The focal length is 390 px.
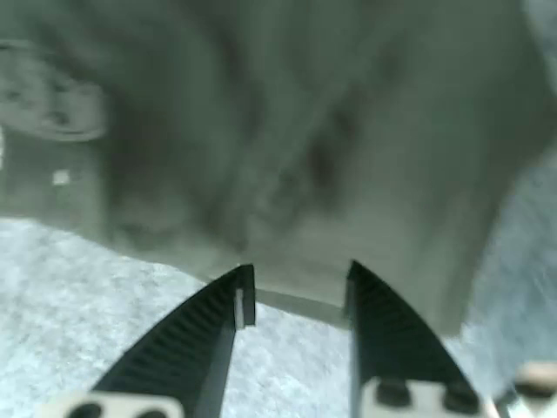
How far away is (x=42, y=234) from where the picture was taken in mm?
165

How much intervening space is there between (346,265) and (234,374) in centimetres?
7.7

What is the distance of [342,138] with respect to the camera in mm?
144

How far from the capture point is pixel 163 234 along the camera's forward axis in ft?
0.534

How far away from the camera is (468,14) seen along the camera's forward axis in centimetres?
12.7

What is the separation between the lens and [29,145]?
0.470 ft

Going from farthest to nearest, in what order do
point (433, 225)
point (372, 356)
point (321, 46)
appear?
point (433, 225), point (321, 46), point (372, 356)

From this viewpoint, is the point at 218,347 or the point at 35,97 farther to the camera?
the point at 35,97

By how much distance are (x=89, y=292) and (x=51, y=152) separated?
6.6 cm

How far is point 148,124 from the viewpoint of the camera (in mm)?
146

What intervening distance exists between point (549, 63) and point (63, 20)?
165mm

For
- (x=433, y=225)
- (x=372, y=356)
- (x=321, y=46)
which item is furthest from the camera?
(x=433, y=225)

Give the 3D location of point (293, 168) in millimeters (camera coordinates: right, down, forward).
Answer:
(6, -16, 149)

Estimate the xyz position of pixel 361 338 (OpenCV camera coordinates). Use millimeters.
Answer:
(21, 31, 96)

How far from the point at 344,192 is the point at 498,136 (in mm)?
57

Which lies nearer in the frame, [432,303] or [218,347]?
[218,347]

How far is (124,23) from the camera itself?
133 millimetres

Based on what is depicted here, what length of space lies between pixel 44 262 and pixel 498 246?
18.7cm

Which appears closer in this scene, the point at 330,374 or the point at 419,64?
the point at 419,64

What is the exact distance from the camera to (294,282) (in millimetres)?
166

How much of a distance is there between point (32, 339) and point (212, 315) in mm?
130

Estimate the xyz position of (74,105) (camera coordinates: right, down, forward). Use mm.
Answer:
(-70, -36, 137)

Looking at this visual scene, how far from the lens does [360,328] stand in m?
0.100
